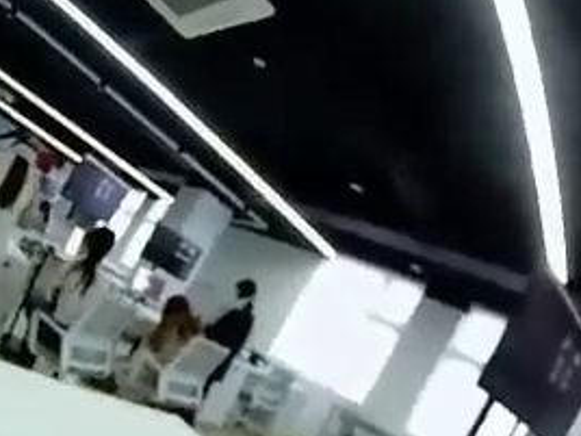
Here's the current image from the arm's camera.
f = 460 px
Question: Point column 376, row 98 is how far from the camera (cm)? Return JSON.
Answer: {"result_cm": 296}

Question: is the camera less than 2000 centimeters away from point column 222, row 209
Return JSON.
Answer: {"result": true}

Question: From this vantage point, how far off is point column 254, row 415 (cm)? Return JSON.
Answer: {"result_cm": 461}

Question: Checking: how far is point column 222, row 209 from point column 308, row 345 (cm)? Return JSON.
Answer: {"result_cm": 245}

